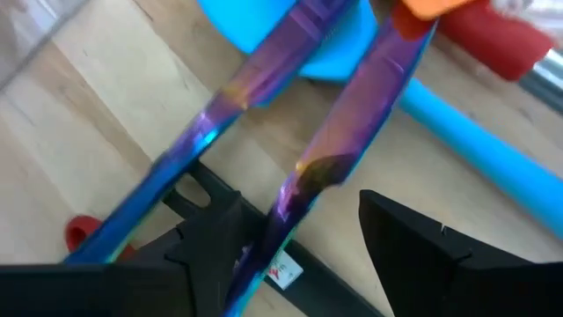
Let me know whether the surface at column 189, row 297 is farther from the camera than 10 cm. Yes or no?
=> No.
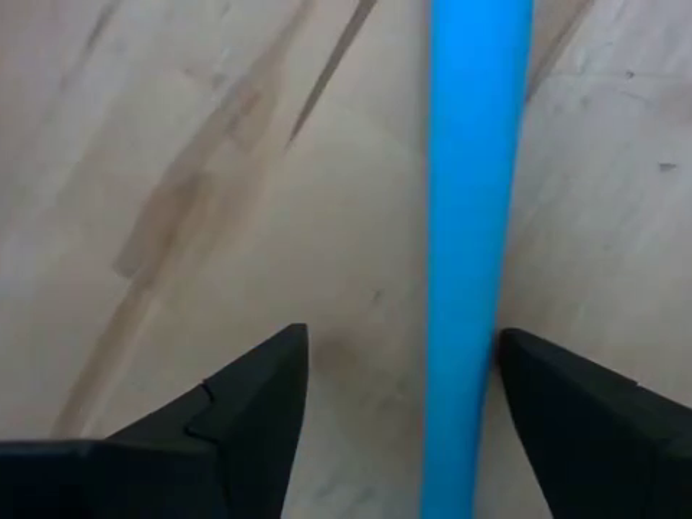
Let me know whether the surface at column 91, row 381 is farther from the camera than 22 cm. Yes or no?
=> No.
